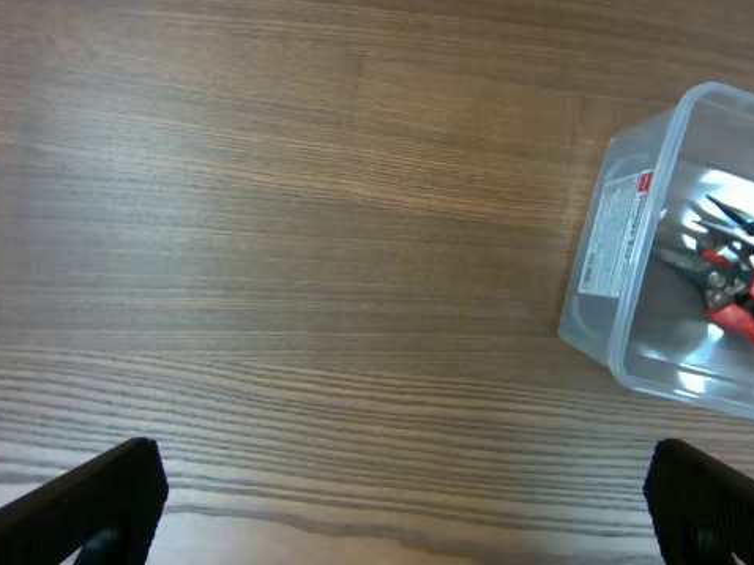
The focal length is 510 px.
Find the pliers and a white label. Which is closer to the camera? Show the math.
Pliers: pixel (729, 283), depth ≈ 39.4 cm
White label: pixel (623, 191), depth ≈ 33.1 cm
Depths: 33.1 < 39.4
Closer: white label
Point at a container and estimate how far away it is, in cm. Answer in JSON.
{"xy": [735, 147], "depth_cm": 38.4}
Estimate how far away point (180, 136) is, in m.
0.338
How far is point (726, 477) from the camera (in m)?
0.075
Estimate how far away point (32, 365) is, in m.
0.336
